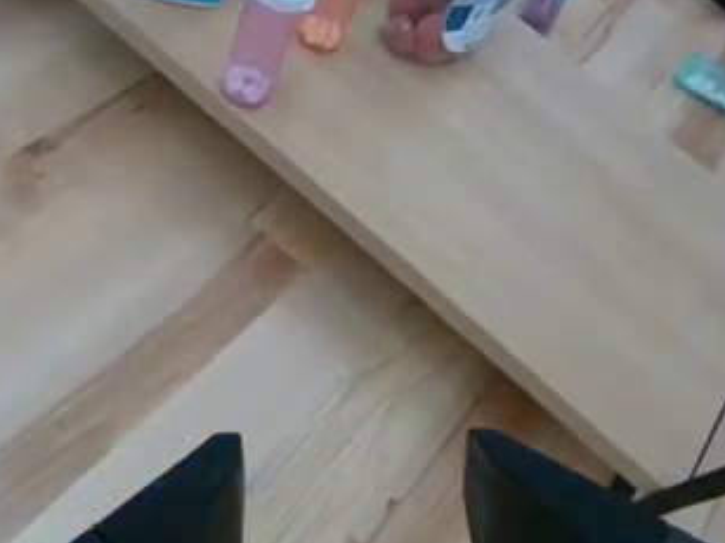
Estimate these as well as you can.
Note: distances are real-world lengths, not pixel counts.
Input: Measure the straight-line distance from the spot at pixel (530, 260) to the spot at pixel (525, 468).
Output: 272 mm
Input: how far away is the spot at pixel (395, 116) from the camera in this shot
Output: 373 mm
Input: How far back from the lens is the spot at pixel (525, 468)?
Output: 91 mm
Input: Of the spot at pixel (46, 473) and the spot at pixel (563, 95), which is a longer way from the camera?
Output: the spot at pixel (563, 95)
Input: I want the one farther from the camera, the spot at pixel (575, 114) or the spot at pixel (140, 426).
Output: the spot at pixel (575, 114)
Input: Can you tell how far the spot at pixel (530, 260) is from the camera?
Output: 356 mm
